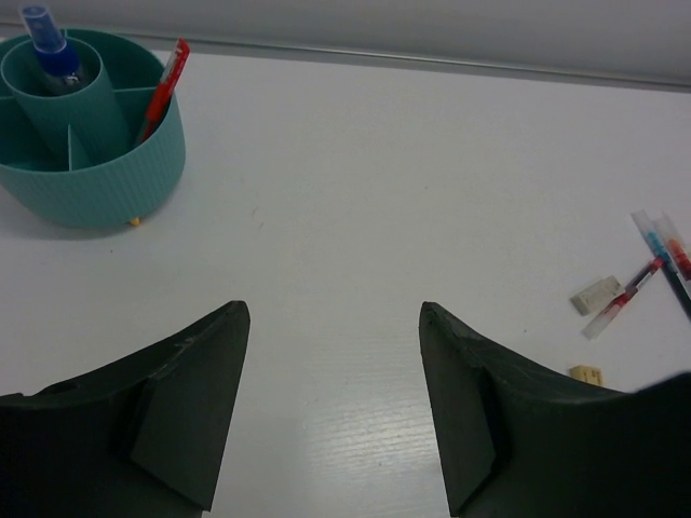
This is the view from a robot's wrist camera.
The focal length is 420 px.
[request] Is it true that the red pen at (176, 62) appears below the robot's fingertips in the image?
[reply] No.
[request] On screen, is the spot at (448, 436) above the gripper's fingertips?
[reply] No.
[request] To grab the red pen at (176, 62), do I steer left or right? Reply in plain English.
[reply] To line up with the red pen at (176, 62), the gripper must shift left.
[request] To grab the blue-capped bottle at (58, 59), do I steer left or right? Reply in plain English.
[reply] To line up with the blue-capped bottle at (58, 59), the gripper must shift left.
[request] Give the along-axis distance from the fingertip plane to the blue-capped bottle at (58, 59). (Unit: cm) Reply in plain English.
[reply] For the fingertips to be even with the blue-capped bottle at (58, 59), the arm must advance 20.6 centimeters.
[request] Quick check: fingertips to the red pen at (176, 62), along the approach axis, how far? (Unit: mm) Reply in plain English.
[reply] The fingertips would draw level with the red pen at (176, 62) after a forward move of 237 millimeters.
